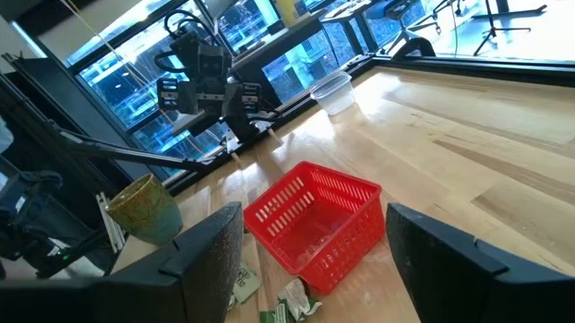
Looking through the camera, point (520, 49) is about 190.7 centimetres away.
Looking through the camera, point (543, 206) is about 23.8 centimetres away.
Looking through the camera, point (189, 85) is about 52.5 centimetres away.
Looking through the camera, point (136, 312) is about 4.5 centimetres away.
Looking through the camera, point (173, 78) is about 52.2 centimetres away.
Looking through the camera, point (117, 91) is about 257.9 centimetres away.
